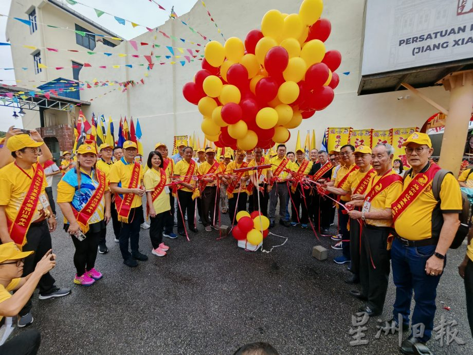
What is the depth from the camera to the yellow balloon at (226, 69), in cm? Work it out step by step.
Opposite edges: (231, 60), (223, 79)
True span parallel to the image plane ≈ 27.7 cm
Span in pixels = √((231 - 223)² + (79 - 60)²) = 21 px
Focal length ≈ 190 px
Distance from the camera = focal length × true span / span in pixels = 190 × 27.7 / 21 = 250.6 cm
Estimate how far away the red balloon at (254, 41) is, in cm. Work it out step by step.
Opposite edges: (259, 30), (247, 53)
True span parallel to the image plane ≈ 34.4 cm
Span in pixels = √((259 - 247)² + (53 - 30)²) = 26 px
Distance from the camera = focal length × true span / span in pixels = 190 × 34.4 / 26 = 251.4 cm
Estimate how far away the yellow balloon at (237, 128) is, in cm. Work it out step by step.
Opposite edges: (228, 133), (247, 125)
True span parallel to the image plane ≈ 26.1 cm
Span in pixels = √((247 - 228)² + (133 - 125)²) = 21 px
Distance from the camera = focal length × true span / span in pixels = 190 × 26.1 / 21 = 236.1 cm
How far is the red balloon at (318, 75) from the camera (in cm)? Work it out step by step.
Opposite edges: (316, 63), (316, 88)
True span parallel to the image plane ≈ 29.6 cm
Span in pixels = 88 - 63 = 25 px
Distance from the camera = focal length × true span / span in pixels = 190 × 29.6 / 25 = 225.0 cm
